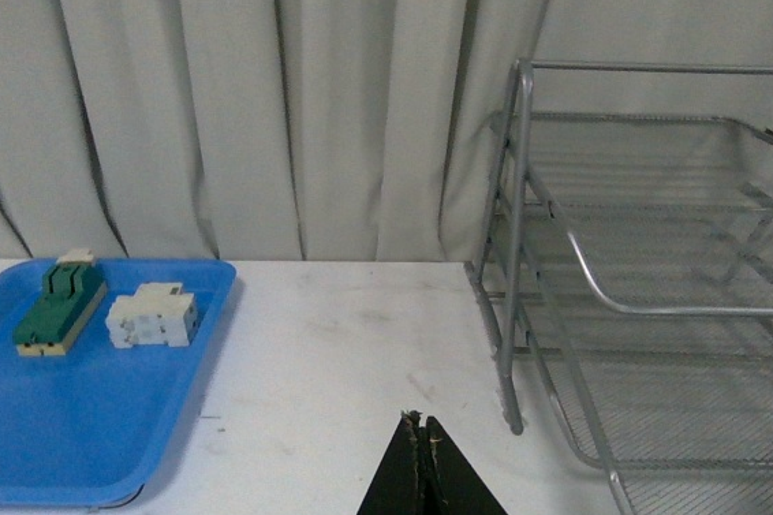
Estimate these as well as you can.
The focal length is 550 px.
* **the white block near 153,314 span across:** 84 millimetres
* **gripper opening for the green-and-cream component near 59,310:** 57 millimetres
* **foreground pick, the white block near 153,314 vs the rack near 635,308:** the rack
